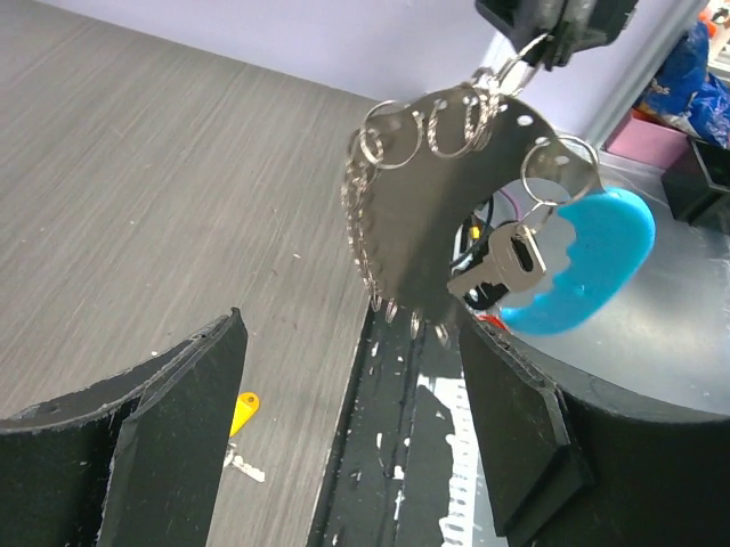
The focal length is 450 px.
hey which is further back, point x=572, y=34 or point x=134, y=288 It would be point x=134, y=288.
Which is at less depth: point x=645, y=519 or point x=204, y=419? Point x=645, y=519 is closer.
Who's farther from the camera here, point x=55, y=414 or point x=169, y=251? Point x=169, y=251 lies farther out.
Find the distance between point x=370, y=440 and the camera. [mm] I'd estimate 420 mm.
How far from point x=370, y=440 is point x=169, y=251? [mm] Straight line: 300 mm.
Between point x=134, y=288 and point x=572, y=34, what's the distance? [mm] My estimate is 464 mm.
